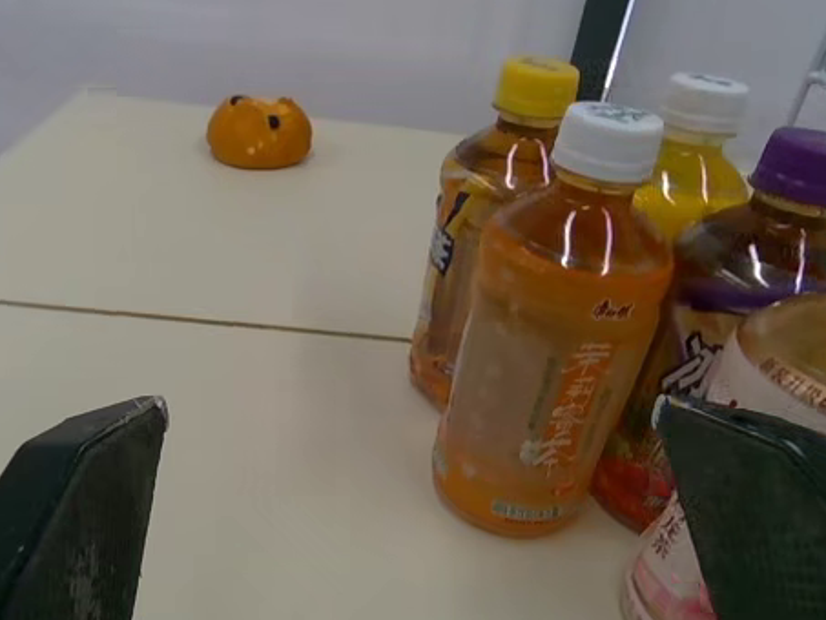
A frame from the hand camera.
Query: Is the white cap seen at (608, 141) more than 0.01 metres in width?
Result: Yes.
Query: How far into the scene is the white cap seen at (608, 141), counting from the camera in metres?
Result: About 0.21 metres.
